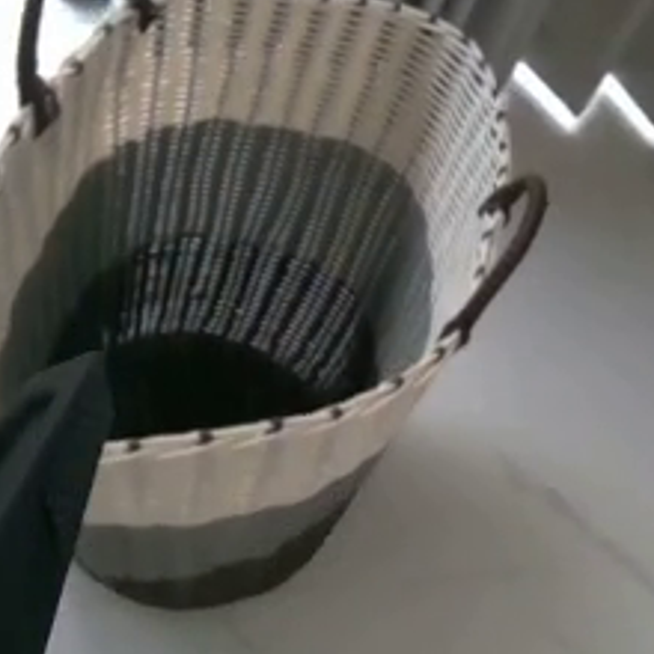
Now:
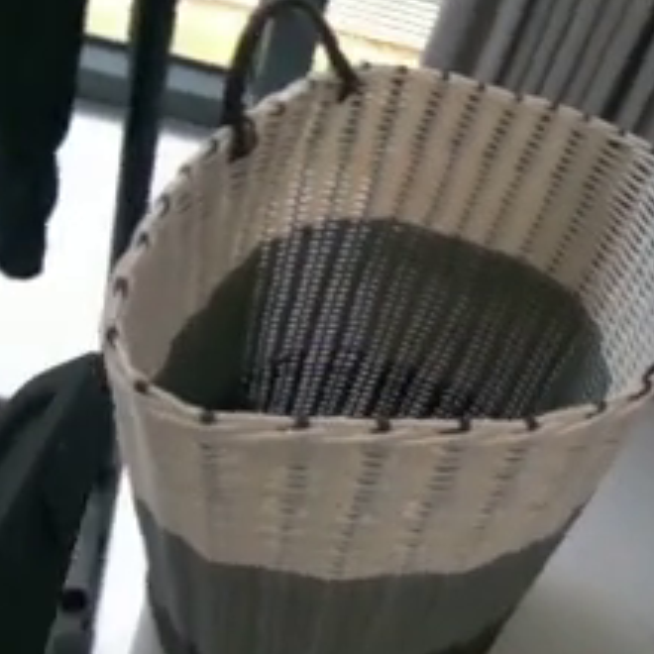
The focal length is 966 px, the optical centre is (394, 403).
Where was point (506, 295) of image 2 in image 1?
[337, 175]
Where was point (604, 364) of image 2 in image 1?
[430, 253]
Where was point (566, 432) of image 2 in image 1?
[368, 412]
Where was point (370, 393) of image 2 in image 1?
[219, 269]
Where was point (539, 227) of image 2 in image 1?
[362, 112]
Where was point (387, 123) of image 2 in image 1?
[195, 37]
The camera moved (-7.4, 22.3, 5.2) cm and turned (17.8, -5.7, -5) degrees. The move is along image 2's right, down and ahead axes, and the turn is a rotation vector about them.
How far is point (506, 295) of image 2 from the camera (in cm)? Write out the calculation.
Same point in image 1: (337, 175)
Lens distortion: small
Corrected for the turn = (337, 175) rotated by (-17.8, 5.7, 5) degrees = (441, 479)
Parallax in y = 479 - 295 = 184 px
Pixels from centre = 479 - 403 = 76 px
Depth = (focal length * move down - pixels from centre * move ahead) / parallax = (966 * 22.3 - 76 * 5.2) / 184 = (21541.8 - 395.2) / 184 = 21146.6 / 184 = 114.9 cm
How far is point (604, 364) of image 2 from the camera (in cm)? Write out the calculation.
Same point in image 1: (430, 253)
Lens distortion: small
Corrected for the turn = (430, 253) rotated by (-17.8, 5.7, 5) degrees = (528, 563)
Parallax in y = 563 - 364 = 199 px
Pixels from centre = 563 - 403 = 160 px
Depth = (focal length * move down - pixels from centre * move ahead) / parallax = (966 * 22.3 - 160 * 5.2) / 199 = (21541.8 - 832) / 199 = 20709.8 / 199 = 104.1 cm
